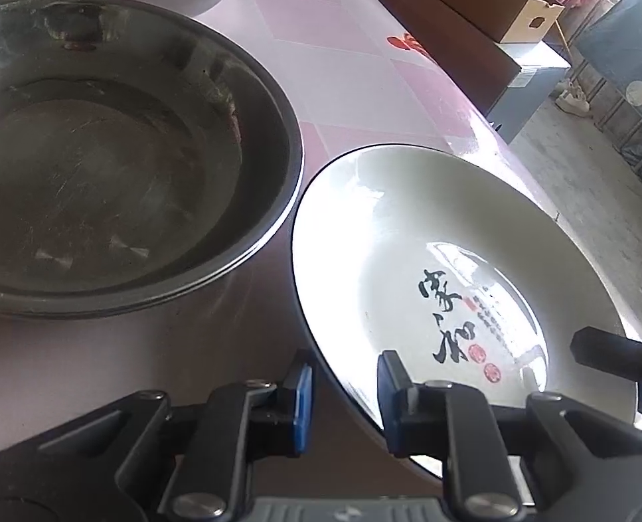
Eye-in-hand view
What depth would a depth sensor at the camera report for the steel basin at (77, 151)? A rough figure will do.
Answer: 20 cm
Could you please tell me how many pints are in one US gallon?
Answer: Eight pints
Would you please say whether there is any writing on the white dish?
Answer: Yes, there is.
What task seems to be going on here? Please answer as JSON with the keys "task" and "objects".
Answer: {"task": "gripping or moving a plate", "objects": ["white plate", "metal basin"]}
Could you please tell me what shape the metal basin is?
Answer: Round
